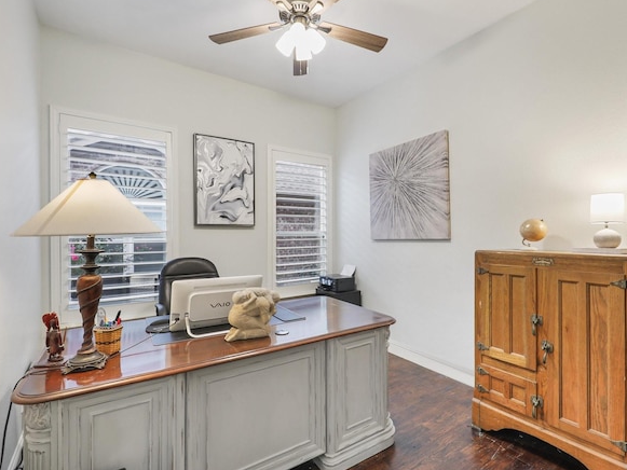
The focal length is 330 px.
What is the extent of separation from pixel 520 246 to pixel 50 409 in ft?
9.55

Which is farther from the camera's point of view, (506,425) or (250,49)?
(250,49)

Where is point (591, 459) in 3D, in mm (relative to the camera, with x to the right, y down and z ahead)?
(1470, 1185, 1705)

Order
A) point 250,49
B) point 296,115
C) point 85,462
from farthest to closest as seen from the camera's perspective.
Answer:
point 296,115, point 250,49, point 85,462

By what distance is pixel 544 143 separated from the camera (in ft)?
7.76

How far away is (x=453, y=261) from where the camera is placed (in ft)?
9.81

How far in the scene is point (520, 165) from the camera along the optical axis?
2.51 m

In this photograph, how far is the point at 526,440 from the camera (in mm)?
2108

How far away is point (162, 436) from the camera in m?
1.44

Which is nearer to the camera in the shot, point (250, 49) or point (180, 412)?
point (180, 412)

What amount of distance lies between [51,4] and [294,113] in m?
2.33

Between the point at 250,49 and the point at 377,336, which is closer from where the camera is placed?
the point at 377,336

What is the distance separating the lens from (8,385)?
1726mm

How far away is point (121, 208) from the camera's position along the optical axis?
1.36 m

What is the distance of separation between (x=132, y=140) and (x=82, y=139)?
374 millimetres

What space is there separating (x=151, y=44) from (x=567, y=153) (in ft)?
11.5

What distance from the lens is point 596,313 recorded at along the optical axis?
1.70 m

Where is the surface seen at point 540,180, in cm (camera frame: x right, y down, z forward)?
(169, -41, 239)

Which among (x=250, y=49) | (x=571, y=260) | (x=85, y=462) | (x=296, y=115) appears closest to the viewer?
(x=85, y=462)

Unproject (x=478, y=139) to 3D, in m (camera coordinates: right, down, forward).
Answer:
(1.43, -0.83, 2.79)

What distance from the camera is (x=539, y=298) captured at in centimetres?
192

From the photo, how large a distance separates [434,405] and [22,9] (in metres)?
3.88

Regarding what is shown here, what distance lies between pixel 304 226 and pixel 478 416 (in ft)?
8.85
